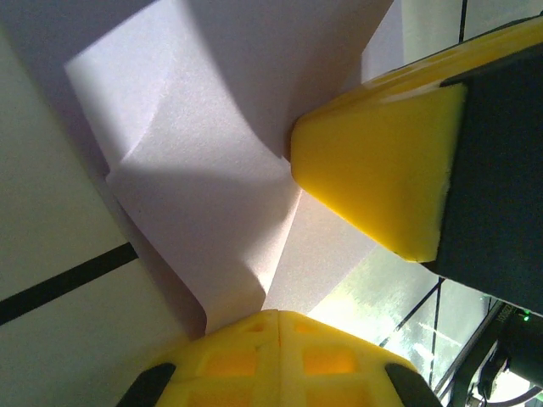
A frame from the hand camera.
Could you estimate how far the surface at x=165, y=308 is from the camera?
Answer: 7.4 cm
Compute the depth of the sheet seen at x=204, y=170 in camera coordinates.
Answer: 7.1 cm
How far is the surface at x=430, y=64 from me, looking through this camera?
Answer: 7.8 cm
The surface at x=205, y=203 is how far from the camera?
Answer: 7.4 cm
